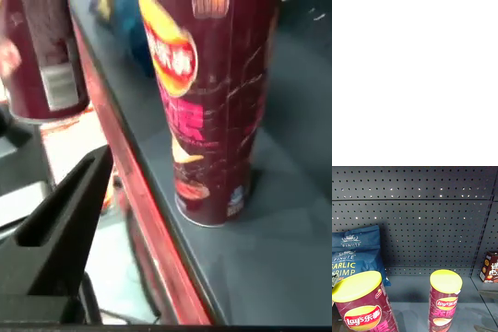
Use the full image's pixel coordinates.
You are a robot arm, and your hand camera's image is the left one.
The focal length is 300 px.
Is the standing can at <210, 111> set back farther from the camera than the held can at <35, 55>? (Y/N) N
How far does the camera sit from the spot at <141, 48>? In this image, the depth of the spot at <141, 48> is roughly 0.396 m.
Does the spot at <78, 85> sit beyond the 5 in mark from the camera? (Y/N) Y
